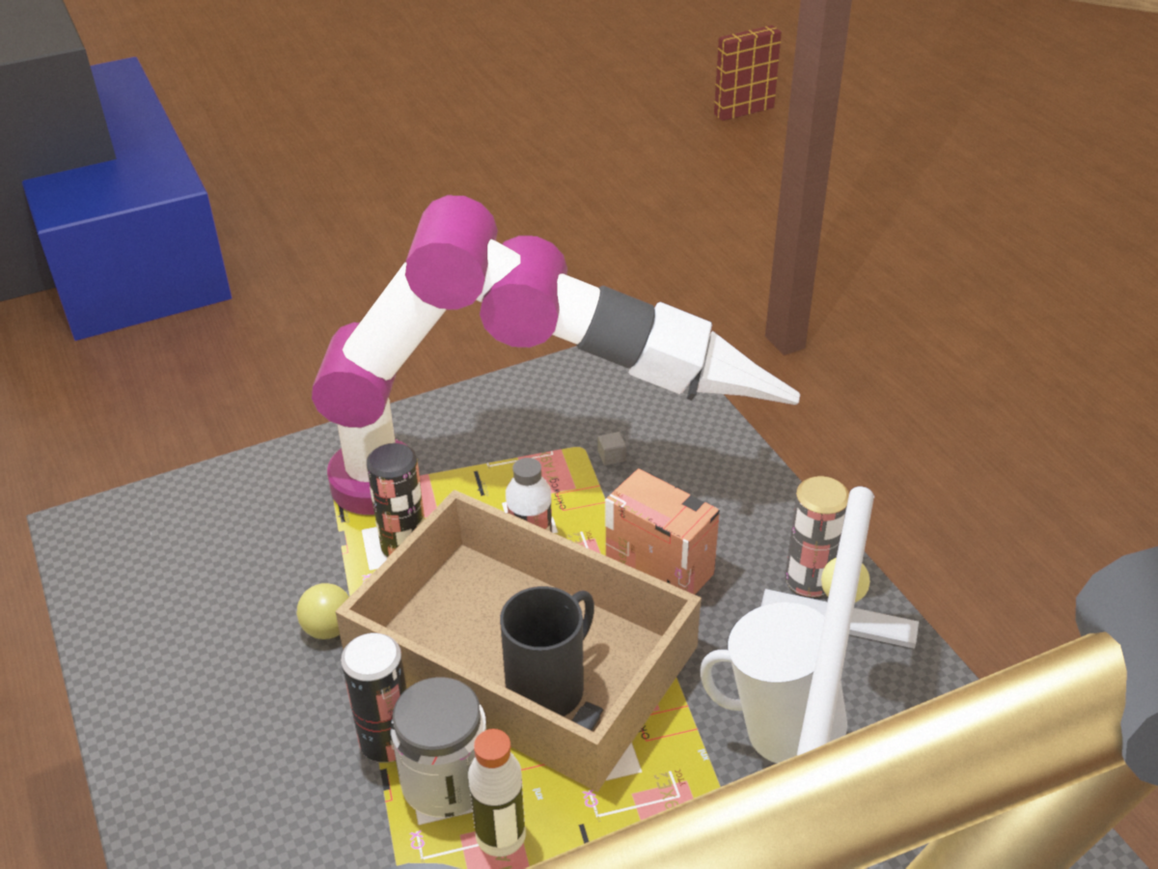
Of the point at (982, 324) and the bottle located at (496, 795), which has the smaller depth? Reply in plain English.
The bottle located at (496, 795) is closest.
Does the ball located at (320, 610) lie beyond 3.2 m of the camera?
no
Looking at this photo, would you say the point at (930, 30) is nearer to the camera than the point at (642, 725)?
no
Which is farther out, the point at (849, 824) or the point at (543, 589)? Reply in plain English.
The point at (543, 589) is further.
How far into the scene is the mug located at (540, 628), counting from the camera? A rough figure will do. Reply in plain English.
Close to 1.3 m.
The point at (1093, 506) vs the point at (420, 705): is the first one farther from the camera?
yes
